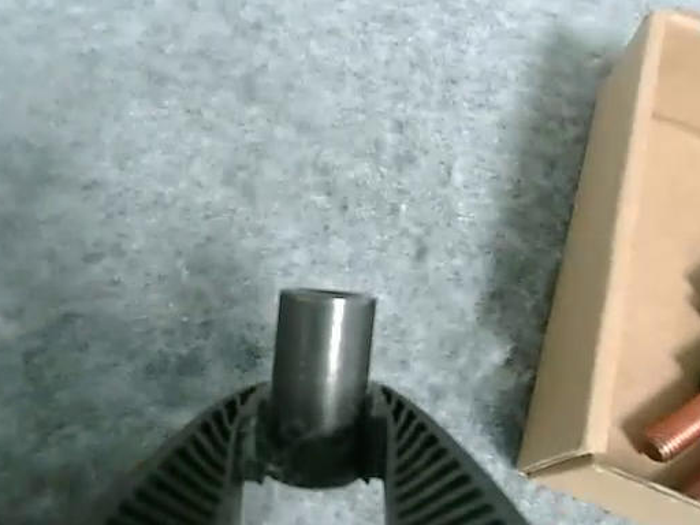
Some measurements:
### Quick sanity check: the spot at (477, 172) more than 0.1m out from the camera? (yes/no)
Yes.

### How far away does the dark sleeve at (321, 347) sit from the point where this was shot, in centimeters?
10.2cm from the camera.

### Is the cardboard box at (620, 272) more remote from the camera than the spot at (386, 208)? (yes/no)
No.

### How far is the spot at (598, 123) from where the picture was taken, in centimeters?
Roughly 22.2cm from the viewpoint.

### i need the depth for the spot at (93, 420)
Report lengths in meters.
It's roughly 0.160m from the lens.

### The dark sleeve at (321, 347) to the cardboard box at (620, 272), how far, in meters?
Looks like 0.093m.

